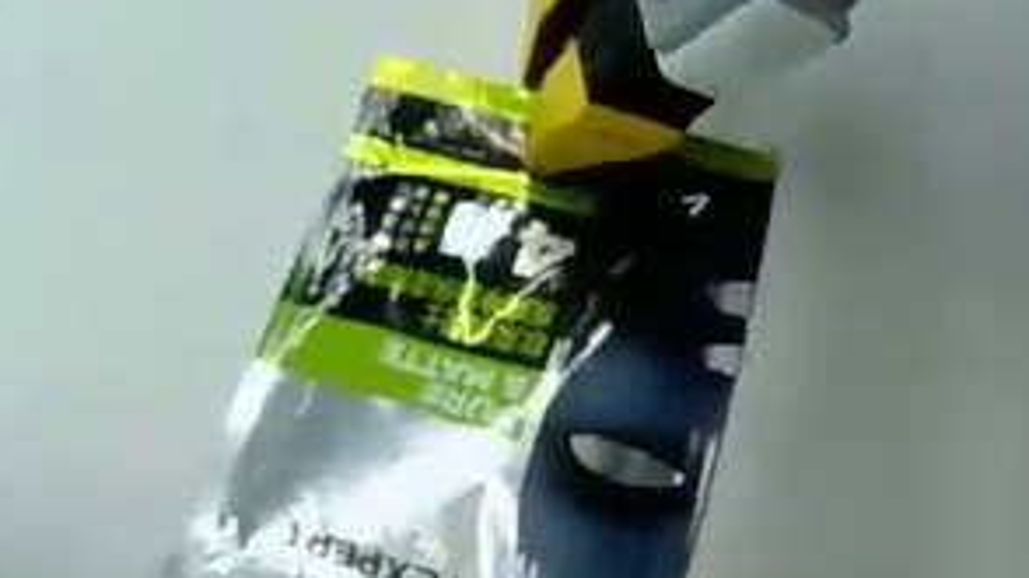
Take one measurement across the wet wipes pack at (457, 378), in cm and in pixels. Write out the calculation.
Real size ≈ 11.9 cm
Edges: (268, 326), (717, 450)
Apparent size = sqrt((717 - 268)^2 + (450 - 326)^2) = 466 px
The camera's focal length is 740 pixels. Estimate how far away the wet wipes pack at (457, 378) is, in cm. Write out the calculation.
Distance from the camera = focal length * real size / apparent size = 740 * 11.9 / 466 = 18.9 cm
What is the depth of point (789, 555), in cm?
15.9
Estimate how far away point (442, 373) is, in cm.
18.1
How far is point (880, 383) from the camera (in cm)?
17.2
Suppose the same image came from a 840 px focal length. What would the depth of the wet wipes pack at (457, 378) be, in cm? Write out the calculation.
Distance from the camera = focal length * real size / apparent size = 840 * 11.9 / 466 = 21.5 cm
